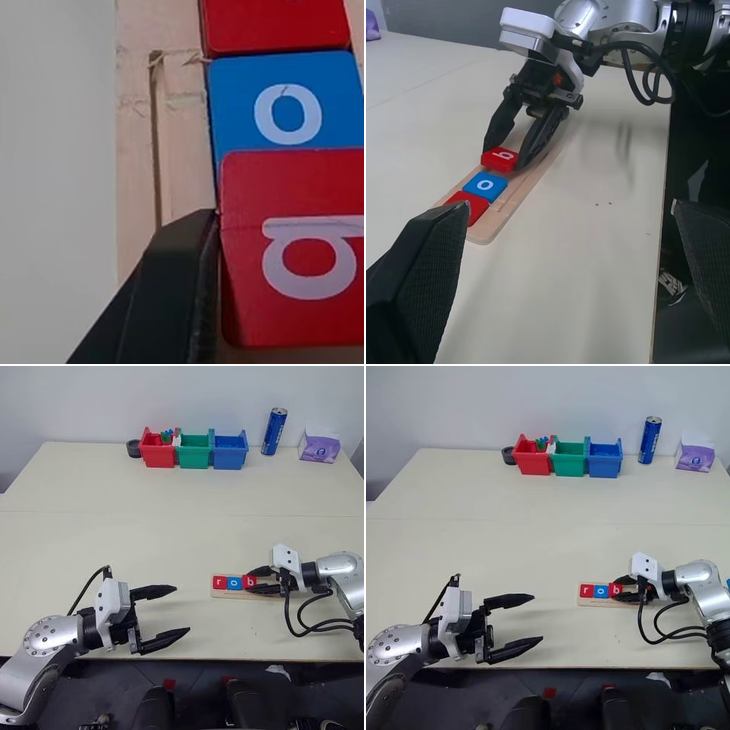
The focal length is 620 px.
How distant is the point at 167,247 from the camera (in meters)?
0.085

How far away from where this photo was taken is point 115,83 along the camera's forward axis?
5.46 inches

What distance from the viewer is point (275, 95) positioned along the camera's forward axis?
0.411 ft

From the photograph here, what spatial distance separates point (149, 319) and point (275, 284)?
29 mm

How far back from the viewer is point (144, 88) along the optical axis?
0.133 meters

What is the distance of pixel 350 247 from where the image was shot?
9.5 cm

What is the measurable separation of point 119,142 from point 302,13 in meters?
0.049

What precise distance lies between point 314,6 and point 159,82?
0.126ft

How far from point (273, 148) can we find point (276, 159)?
20 millimetres

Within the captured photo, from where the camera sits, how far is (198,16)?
139 millimetres

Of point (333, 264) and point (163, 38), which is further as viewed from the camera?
point (163, 38)

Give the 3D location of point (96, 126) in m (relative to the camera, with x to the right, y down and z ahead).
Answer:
(-0.018, -0.012, 0.136)

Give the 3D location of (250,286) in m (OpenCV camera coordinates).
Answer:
(0.011, 0.016, 0.094)

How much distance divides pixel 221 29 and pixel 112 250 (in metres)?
0.052

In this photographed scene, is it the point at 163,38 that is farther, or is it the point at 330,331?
the point at 163,38

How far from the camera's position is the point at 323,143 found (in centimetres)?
12.1

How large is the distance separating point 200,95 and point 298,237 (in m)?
0.046

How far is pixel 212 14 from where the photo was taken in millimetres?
135

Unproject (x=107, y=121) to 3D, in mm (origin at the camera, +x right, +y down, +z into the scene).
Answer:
(-16, -13, 136)

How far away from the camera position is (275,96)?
0.125 meters
